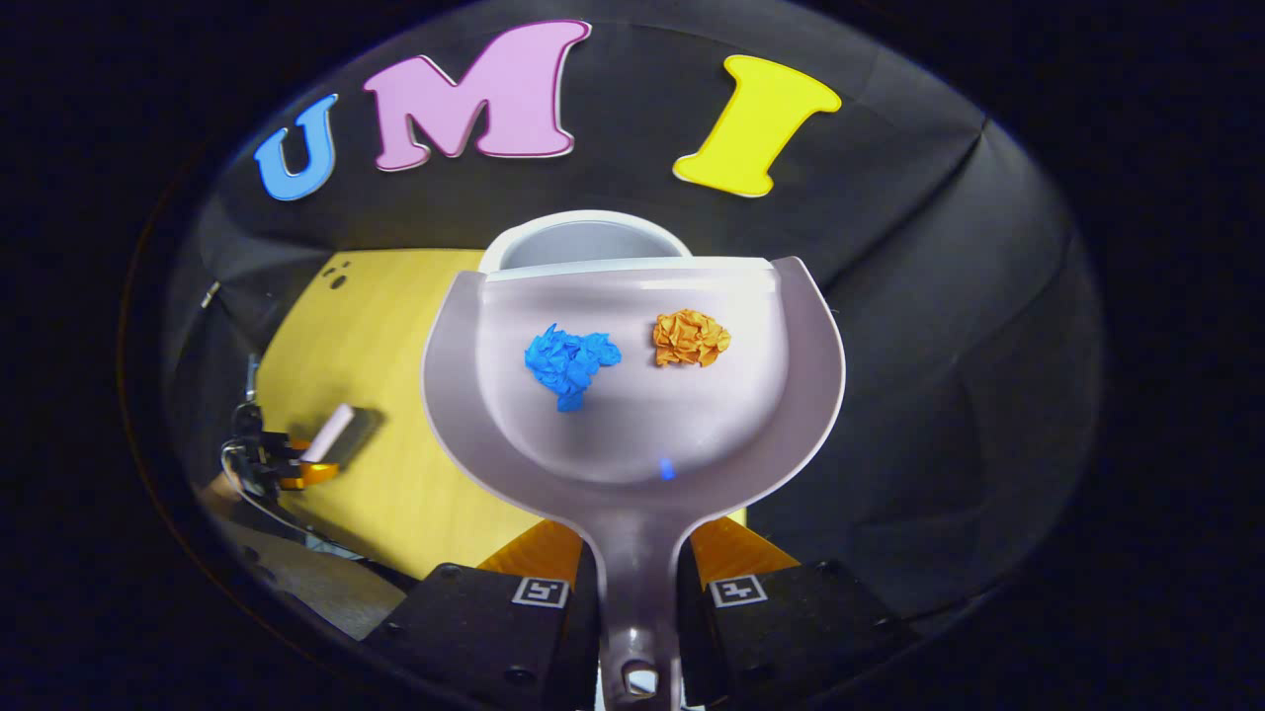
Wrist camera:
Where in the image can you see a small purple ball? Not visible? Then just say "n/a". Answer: n/a
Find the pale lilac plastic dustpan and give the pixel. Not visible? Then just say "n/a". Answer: [632, 396]
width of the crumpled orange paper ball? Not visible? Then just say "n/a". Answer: 0.044 m
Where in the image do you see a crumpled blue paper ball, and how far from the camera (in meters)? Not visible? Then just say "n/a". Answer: [571, 360], 0.170 m
